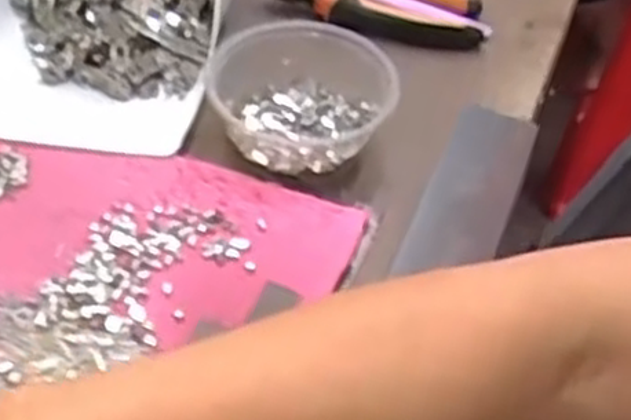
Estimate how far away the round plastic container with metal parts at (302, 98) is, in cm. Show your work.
Opposite edges: (206, 98), (400, 98)
Physical size: about 11.3 cm
Size in the image = 400 - 206 = 194 px
Focal length: about 960 px
Distance from the camera = focal length * physical size / size in the image = 960 * 11.3 / 194 = 55.9 cm
